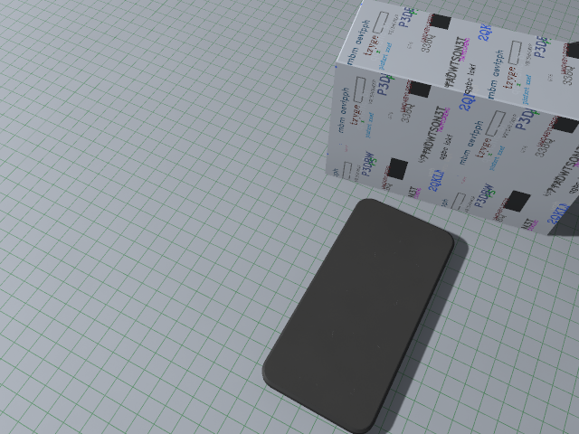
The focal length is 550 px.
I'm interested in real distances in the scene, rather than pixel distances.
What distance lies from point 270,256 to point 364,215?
0.069m

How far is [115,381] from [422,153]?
0.234m

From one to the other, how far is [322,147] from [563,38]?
0.818 ft

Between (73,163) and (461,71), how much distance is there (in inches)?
11.00

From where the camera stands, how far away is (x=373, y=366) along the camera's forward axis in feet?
1.048

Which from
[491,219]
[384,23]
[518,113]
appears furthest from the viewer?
[491,219]

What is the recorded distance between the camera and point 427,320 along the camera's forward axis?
1.126 feet

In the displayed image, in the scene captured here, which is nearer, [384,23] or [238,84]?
[384,23]

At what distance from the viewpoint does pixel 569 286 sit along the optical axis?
356 millimetres

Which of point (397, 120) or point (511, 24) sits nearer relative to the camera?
point (397, 120)

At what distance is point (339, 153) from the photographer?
0.378m

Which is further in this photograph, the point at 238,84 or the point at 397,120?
the point at 238,84

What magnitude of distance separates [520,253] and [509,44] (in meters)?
0.137

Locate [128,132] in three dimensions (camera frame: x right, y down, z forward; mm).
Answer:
(-124, -65, 424)

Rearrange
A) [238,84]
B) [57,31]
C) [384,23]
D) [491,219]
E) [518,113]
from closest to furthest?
[518,113]
[384,23]
[491,219]
[238,84]
[57,31]

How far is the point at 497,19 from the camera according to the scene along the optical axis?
19.55 inches

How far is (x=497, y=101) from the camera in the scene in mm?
297

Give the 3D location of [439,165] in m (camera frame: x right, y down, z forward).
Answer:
(0.097, -0.033, 0.355)

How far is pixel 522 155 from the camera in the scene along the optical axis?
1.059ft

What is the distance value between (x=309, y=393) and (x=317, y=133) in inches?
7.90

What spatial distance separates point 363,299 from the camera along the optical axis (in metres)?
0.342

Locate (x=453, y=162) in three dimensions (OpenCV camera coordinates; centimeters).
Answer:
(10.4, -3.5, 34.7)

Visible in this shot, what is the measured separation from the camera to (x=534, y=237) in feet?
1.232
